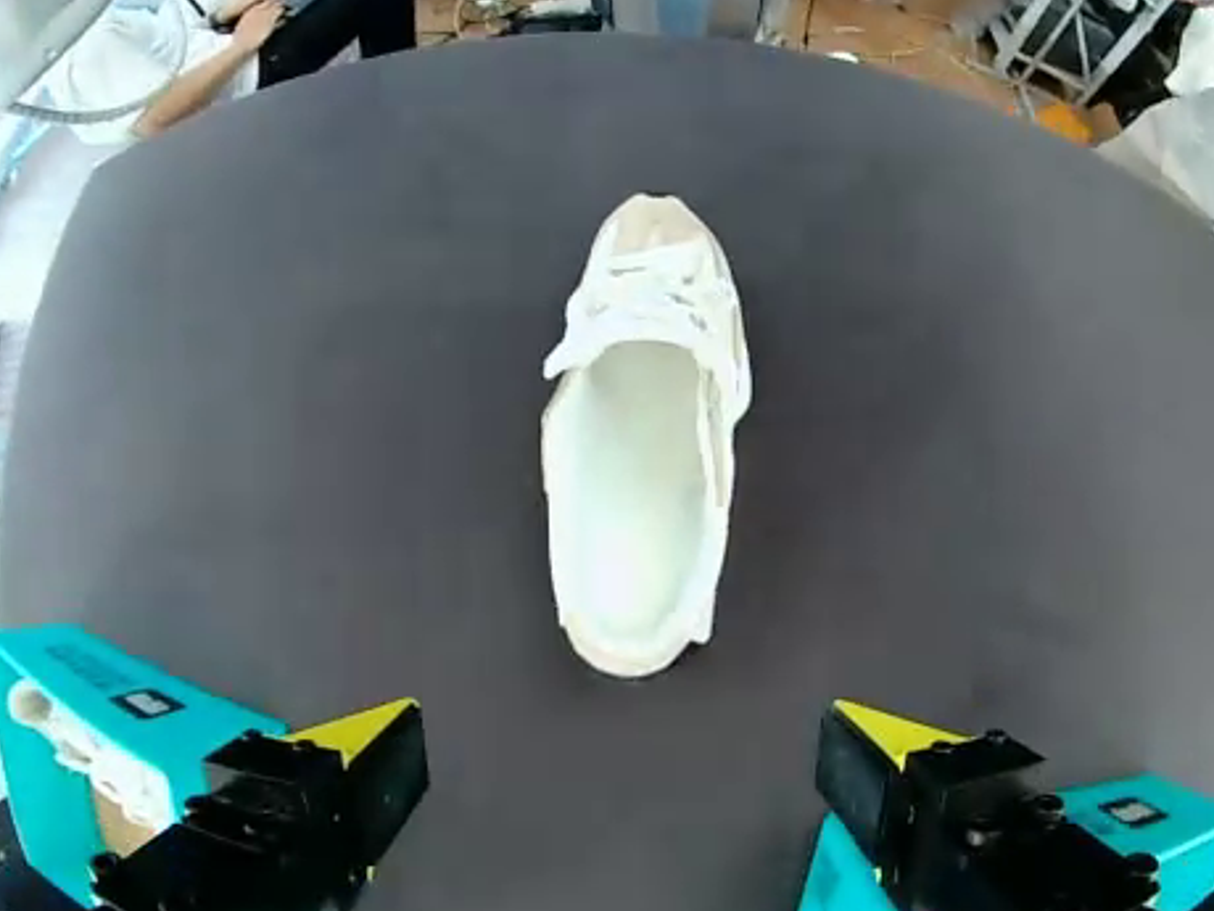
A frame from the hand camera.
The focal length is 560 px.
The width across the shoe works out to 9 centimetres.
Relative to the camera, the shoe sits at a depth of 26 centimetres.
